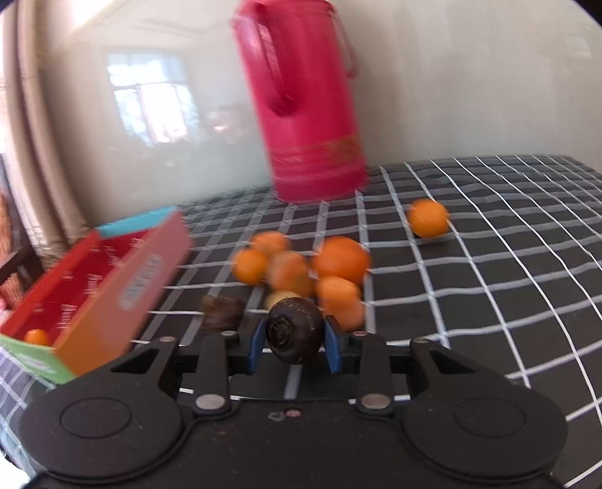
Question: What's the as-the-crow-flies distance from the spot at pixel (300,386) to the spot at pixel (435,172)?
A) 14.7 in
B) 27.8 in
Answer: A

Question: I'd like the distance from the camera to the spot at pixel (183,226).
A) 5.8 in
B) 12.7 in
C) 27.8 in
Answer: B

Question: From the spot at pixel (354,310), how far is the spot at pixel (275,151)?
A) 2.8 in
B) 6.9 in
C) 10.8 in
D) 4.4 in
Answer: C

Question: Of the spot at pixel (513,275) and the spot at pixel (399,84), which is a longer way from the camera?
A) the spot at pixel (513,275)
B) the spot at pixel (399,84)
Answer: B

